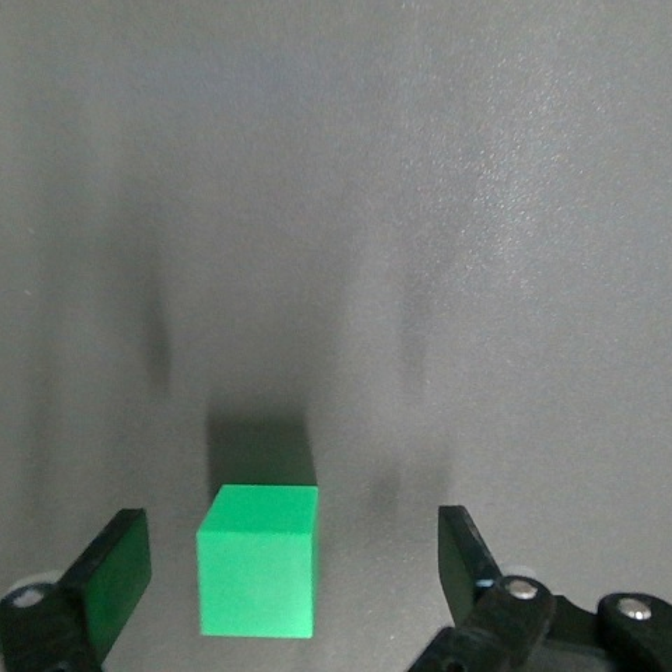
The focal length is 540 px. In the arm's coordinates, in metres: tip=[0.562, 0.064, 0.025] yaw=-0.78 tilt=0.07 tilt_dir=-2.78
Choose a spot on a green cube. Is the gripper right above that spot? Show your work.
Green cube: pixel (258, 560)
Spot straight below the gripper: (295, 547)
Gap right in the picture ≈ -0.011 m
Gap up in the picture ≈ -0.003 m
Picture right, in the arm's axes = (cos(yaw), sin(yaw)) = (cos(-0.78), sin(-0.78)) = (0.711, -0.703)
Picture up, in the arm's axes = (-sin(yaw), cos(yaw)) = (0.703, 0.711)
Move = gap right × picture right + gap up × picture up = -0.011 × (0.711, -0.703) + (-0.003) × (0.703, 0.711) = (-0.010, 0.006) m
Goal = tip + move = (0.562, 0.064) + (-0.010, 0.006) = (0.552, 0.070) m
Length of the move = √((-0.010)² + 0.006²) = 0.012 m
Lined up (within 0.02 m)? 0.012 < 0.02, so yes
